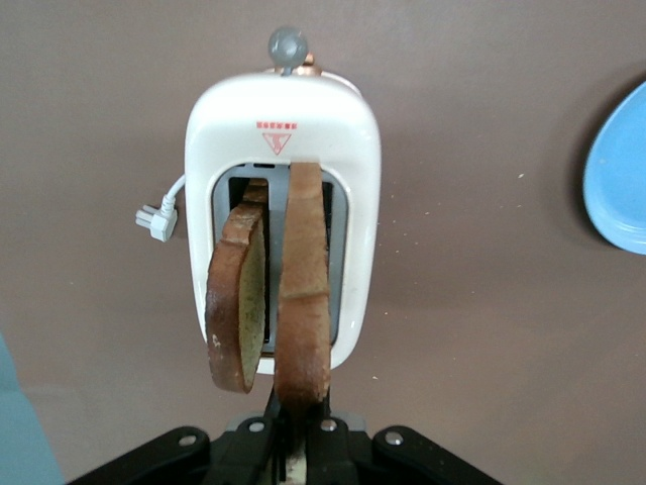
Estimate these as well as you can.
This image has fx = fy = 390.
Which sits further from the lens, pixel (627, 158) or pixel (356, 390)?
Depth comparison of pixel (356, 390) and pixel (627, 158): the farther is pixel (356, 390).
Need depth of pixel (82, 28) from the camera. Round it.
Along the camera's viewing axis, pixel (82, 28) is 36 cm out.
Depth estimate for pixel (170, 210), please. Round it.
Relative to the camera, pixel (170, 210) sits at a depth of 41 cm.
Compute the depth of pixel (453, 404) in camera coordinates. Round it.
Seen from the camera, pixel (453, 404) lies at a depth of 54 cm.
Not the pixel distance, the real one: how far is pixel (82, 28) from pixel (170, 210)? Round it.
The 3D distance between pixel (82, 28) and pixel (170, 210) comes to 18 cm.
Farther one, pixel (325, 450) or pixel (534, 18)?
Of pixel (325, 450) and pixel (534, 18), the more distant from the viewpoint is pixel (534, 18).
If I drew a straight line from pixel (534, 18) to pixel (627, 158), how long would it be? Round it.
Pixel (534, 18) and pixel (627, 158) sit about 17 cm from each other.
